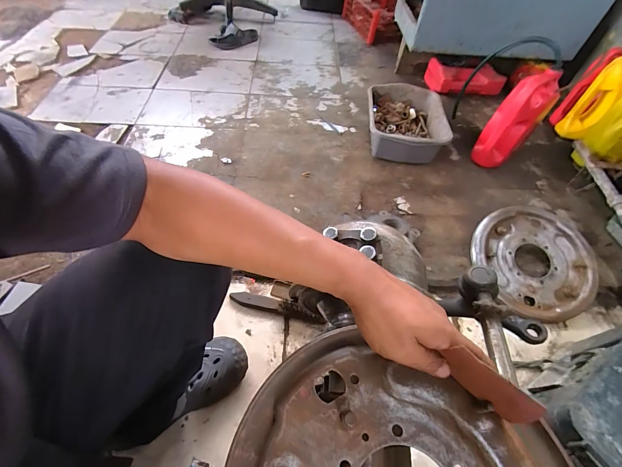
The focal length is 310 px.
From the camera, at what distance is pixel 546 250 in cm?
82.2

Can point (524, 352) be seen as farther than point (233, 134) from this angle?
No

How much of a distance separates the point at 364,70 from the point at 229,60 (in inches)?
23.86

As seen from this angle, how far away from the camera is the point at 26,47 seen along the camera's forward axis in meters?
1.194

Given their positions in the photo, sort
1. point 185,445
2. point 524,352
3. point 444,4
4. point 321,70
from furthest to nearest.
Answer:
point 321,70 > point 444,4 > point 524,352 > point 185,445

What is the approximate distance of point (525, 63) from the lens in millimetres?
1176

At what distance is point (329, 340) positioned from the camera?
1.088 feet

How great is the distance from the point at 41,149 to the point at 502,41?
53.56 inches

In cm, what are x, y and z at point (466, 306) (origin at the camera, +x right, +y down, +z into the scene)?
(21.7, 10.4, 44.4)

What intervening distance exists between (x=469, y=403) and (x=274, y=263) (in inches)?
8.96

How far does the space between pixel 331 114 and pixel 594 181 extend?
2.739ft

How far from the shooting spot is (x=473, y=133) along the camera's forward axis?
119.1 cm

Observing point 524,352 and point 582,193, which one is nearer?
point 524,352

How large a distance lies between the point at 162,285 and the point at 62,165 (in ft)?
0.518

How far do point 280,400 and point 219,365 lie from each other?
0.339m

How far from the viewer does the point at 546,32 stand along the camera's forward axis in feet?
3.433

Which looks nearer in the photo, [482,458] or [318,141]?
[482,458]

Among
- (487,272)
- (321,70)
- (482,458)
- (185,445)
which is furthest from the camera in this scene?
(321,70)

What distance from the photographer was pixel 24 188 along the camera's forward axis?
17.9 cm

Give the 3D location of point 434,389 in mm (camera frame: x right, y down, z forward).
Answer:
(120, 153, 305)

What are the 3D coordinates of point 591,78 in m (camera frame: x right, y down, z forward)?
(0.849, -0.473, 0.996)

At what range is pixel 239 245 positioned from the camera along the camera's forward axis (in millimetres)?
267

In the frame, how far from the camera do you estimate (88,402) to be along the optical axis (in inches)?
10.82
